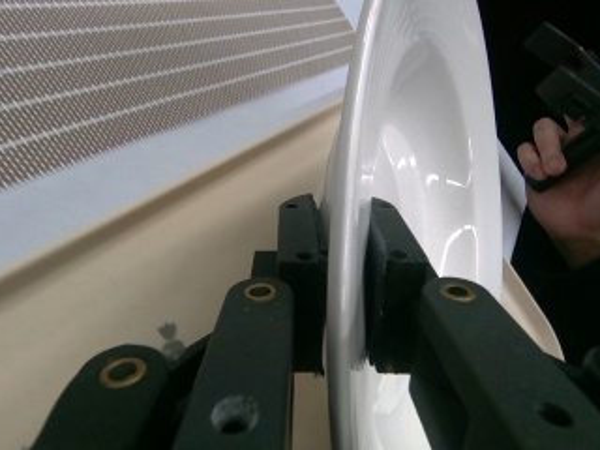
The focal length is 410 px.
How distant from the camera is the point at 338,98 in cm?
28.4

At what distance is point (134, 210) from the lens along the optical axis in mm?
137

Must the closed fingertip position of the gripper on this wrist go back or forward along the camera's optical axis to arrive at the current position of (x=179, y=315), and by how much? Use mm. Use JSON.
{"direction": "forward", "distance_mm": 29}

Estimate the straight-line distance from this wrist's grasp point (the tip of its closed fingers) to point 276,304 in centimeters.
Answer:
4.3

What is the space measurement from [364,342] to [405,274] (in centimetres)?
1.9

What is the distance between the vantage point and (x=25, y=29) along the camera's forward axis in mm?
148

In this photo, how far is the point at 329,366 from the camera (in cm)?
7.7

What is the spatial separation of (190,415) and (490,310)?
51 millimetres

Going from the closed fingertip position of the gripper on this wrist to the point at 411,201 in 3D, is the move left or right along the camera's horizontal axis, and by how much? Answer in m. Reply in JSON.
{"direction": "right", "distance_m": 0.046}

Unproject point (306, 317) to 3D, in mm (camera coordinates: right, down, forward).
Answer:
(1, 19, 82)

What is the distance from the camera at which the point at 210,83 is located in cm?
20.3

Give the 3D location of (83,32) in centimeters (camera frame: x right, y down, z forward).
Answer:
(-8.9, -7.9, 16.4)

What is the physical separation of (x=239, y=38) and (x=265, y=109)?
48 mm

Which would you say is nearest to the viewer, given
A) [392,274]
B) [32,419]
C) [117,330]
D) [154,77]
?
[392,274]

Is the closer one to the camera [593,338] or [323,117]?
[323,117]

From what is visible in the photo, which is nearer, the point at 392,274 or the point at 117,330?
the point at 392,274

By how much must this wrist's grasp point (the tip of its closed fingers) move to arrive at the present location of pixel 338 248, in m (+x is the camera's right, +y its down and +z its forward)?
(0.000, 0.002, -0.033)

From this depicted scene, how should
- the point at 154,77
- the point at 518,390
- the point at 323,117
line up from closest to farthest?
1. the point at 518,390
2. the point at 154,77
3. the point at 323,117

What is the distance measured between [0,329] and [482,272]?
0.191 metres

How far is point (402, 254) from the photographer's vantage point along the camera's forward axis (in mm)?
83

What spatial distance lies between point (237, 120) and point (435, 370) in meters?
0.166

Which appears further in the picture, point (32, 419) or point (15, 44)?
point (15, 44)

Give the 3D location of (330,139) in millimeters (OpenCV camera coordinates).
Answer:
(19, -52, 249)

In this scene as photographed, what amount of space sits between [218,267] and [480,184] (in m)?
0.132

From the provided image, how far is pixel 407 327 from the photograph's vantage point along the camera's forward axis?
0.272 ft

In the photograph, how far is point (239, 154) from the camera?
179 mm

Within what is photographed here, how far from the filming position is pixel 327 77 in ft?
0.938
